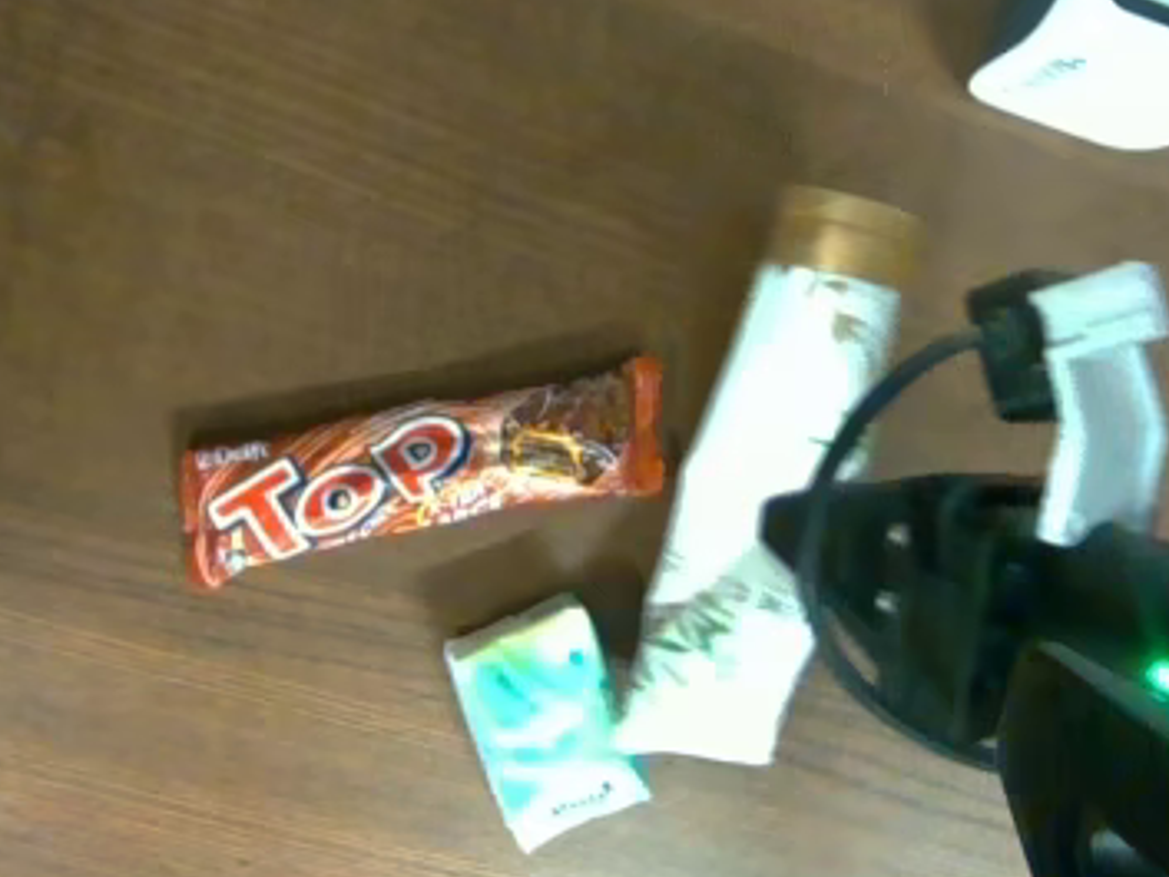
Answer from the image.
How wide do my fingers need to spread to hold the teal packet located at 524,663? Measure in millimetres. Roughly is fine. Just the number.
51
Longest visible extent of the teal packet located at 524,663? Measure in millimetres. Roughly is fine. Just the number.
79
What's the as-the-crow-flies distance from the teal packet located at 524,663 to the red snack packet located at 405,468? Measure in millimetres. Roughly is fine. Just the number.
83
